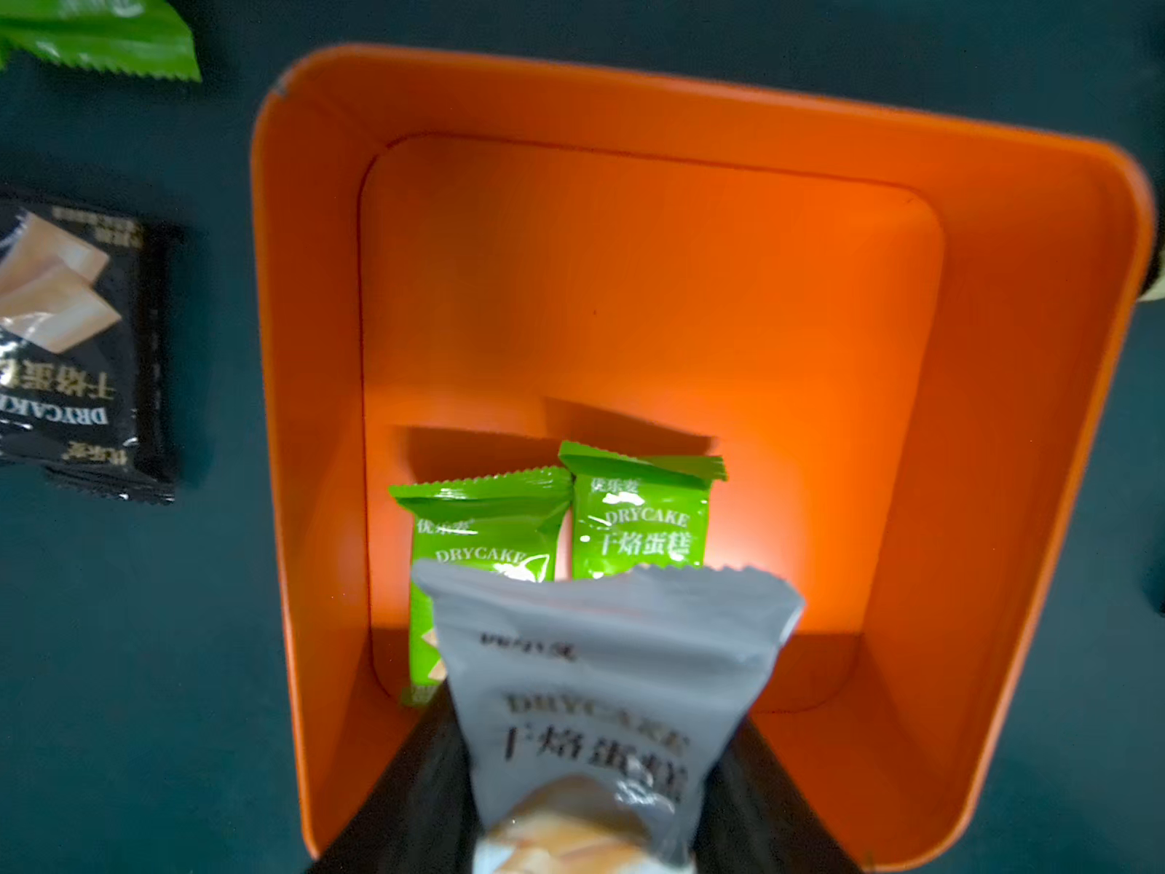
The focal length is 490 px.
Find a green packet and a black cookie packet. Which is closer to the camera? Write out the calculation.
Green packet: at (640, 499), depth ≈ 15.3 cm
Black cookie packet: at (52, 265), depth ≈ 12.4 cm
Depths: 12.4 < 15.3
Closer: black cookie packet
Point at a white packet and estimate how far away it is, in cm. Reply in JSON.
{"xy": [635, 738], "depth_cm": 6.5}
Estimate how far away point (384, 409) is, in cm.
15.2
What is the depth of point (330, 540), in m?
0.130
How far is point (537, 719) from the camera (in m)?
0.065
